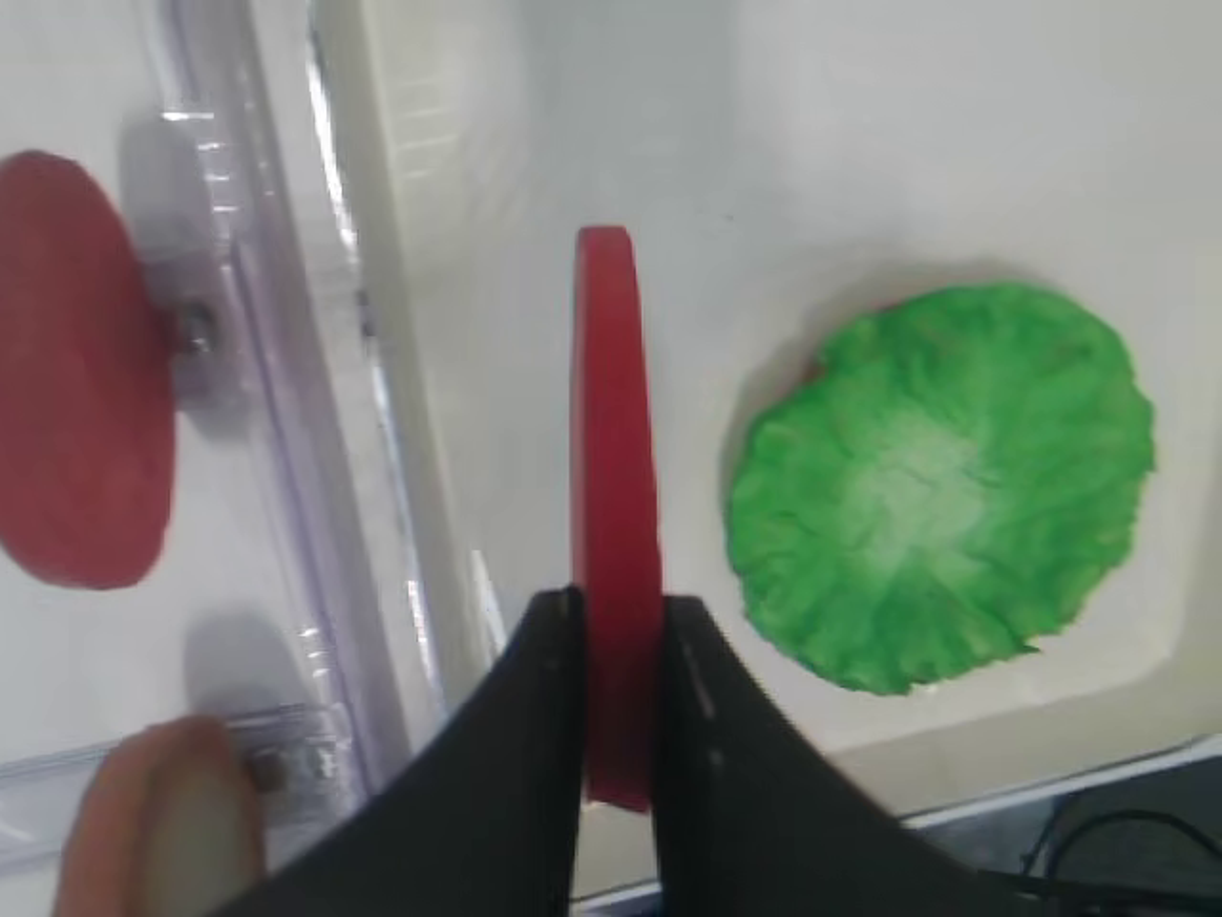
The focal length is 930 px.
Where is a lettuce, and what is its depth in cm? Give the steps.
Location: (940, 482)
Opposite edges: (729, 554), (1154, 416)
Span in pixels = √((1154 − 729)² + (554 − 416)²) = 447 px
True span ≈ 12.0 cm
Depth = focal length × true span ÷ span in pixels = 930 × 12.0 ÷ 447 = 25.0 cm
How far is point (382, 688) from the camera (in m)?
0.264
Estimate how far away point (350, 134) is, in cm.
20.9
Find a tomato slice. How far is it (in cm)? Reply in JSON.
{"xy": [615, 503], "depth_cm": 10.0}
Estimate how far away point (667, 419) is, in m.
0.250
